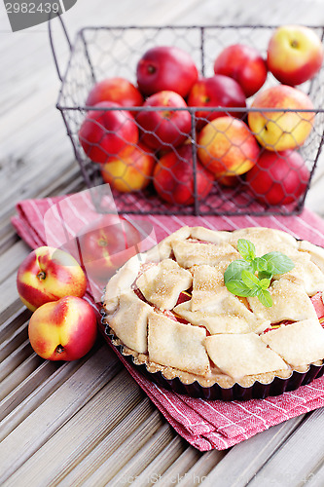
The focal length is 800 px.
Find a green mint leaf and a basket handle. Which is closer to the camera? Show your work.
Green mint leaf: pixel (278, 262), depth ≈ 73.5 cm
Basket handle: pixel (53, 44), depth ≈ 84.1 cm
Compare the depths: 73.5 < 84.1
Closer: green mint leaf
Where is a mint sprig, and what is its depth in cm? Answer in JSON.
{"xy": [248, 270], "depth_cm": 73.2}
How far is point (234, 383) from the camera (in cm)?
69.8
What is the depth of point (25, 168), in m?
1.008
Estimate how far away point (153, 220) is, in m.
0.912
